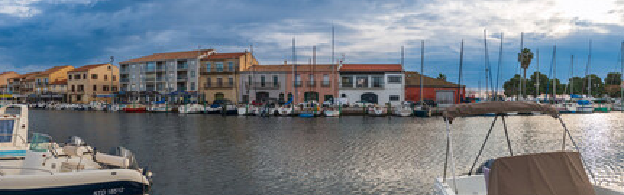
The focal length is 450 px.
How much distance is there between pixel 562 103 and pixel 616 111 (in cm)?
714

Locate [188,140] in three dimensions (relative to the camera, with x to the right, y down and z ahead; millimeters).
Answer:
(-8100, 2841, 28653)

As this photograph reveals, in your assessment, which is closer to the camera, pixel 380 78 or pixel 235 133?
pixel 235 133

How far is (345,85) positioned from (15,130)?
2443 inches

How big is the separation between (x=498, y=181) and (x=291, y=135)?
26845 millimetres

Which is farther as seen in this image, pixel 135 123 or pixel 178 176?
pixel 135 123

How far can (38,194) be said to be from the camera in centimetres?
988

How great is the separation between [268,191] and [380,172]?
5.56 m

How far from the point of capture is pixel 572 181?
8.09 m

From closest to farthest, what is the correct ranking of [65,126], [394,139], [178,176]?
[178,176] < [394,139] < [65,126]

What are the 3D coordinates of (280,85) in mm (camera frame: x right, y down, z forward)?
(-5654, -1923, 75031)

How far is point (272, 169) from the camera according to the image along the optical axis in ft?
60.7

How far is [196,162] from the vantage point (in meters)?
19.8

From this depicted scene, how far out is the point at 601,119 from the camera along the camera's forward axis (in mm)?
60155

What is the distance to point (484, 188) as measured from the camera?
35.8ft

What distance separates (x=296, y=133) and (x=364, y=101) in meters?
38.6

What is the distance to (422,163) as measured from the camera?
20.9 metres

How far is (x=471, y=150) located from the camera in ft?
87.7

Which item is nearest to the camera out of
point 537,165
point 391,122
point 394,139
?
point 537,165

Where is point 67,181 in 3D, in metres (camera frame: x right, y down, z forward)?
(-5.88, 2.03, 10.09)

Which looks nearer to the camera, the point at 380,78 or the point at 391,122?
the point at 391,122

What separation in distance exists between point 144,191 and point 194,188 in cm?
281

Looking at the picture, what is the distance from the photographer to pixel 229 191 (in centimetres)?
1430
